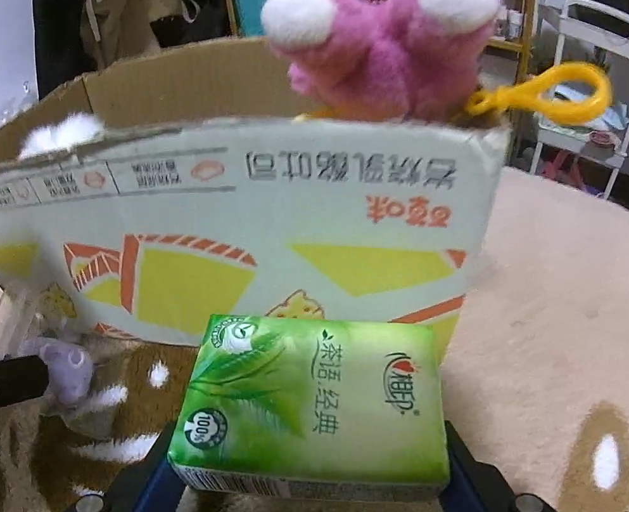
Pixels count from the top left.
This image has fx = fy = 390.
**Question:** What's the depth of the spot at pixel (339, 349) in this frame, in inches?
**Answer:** 4.2

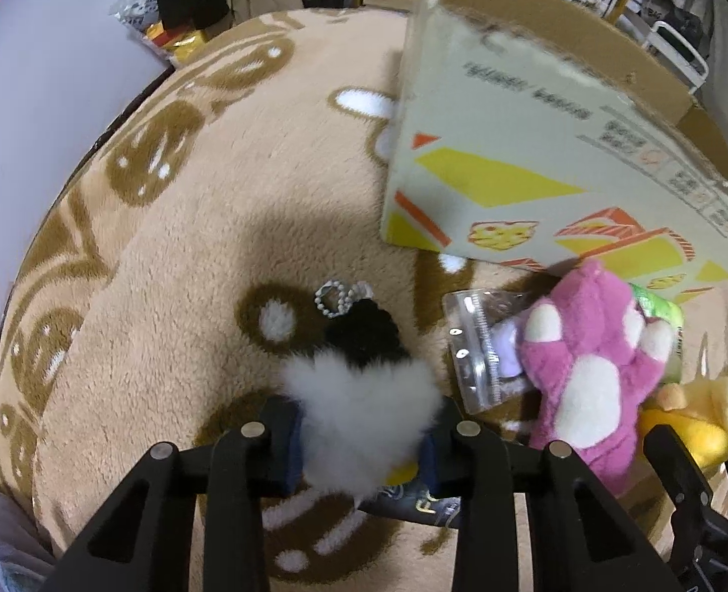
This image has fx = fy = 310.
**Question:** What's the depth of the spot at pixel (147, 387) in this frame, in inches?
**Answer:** 5.0

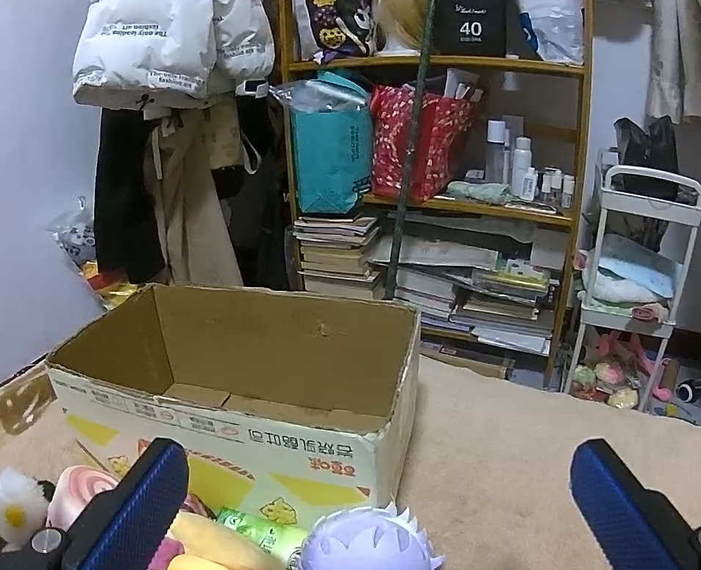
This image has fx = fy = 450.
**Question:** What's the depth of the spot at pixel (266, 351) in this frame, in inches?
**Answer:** 15.1

